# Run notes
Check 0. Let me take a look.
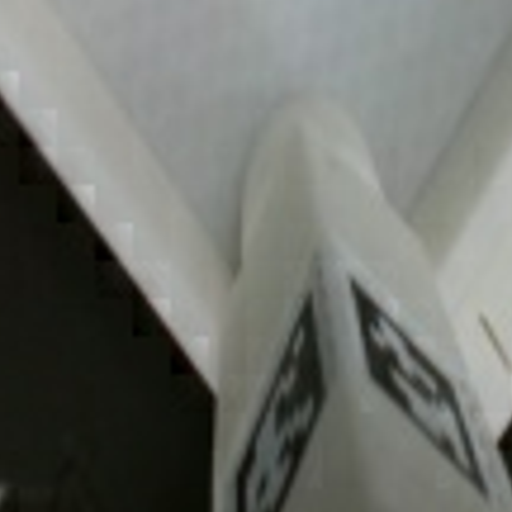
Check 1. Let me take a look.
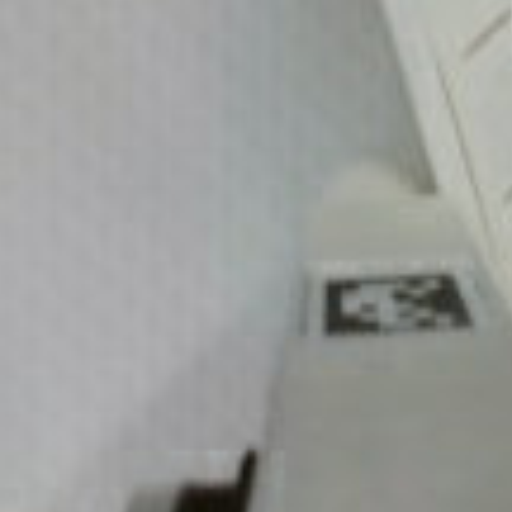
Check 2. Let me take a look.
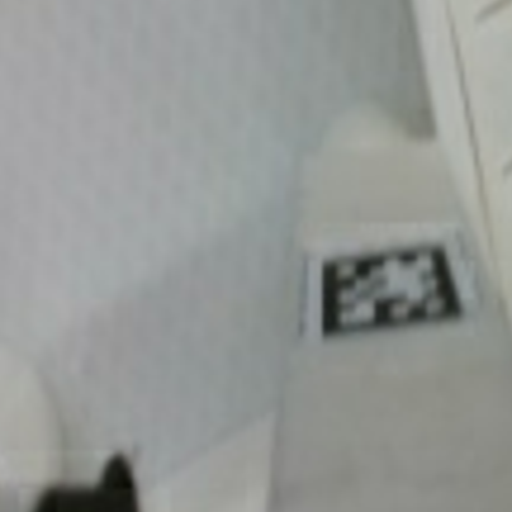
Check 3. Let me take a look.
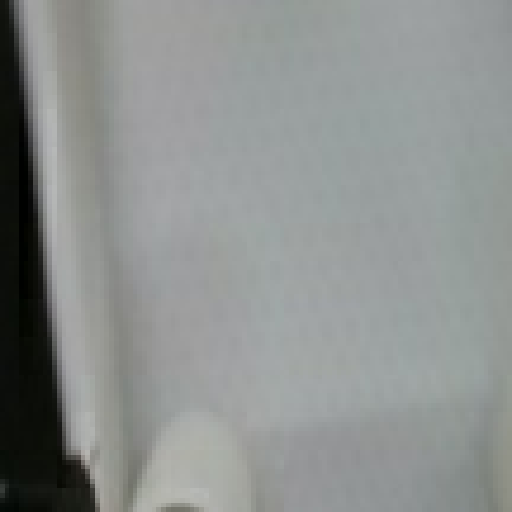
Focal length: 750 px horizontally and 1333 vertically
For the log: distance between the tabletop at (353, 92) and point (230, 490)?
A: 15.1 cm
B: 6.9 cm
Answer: B
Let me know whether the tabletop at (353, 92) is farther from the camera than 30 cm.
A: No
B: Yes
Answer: A
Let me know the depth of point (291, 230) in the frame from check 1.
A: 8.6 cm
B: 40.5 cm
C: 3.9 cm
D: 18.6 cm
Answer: D
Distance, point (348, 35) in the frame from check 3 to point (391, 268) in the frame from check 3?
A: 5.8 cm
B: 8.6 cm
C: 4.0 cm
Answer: C
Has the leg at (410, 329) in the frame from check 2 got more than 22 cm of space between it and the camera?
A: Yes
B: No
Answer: B
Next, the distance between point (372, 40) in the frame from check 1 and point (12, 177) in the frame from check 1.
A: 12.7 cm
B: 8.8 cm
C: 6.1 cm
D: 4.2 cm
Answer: B
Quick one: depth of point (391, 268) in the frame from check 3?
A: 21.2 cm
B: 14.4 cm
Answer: A
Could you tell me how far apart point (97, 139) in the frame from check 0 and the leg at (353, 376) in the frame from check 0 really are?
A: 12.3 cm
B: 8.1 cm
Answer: B
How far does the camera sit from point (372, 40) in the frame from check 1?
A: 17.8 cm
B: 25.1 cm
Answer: A
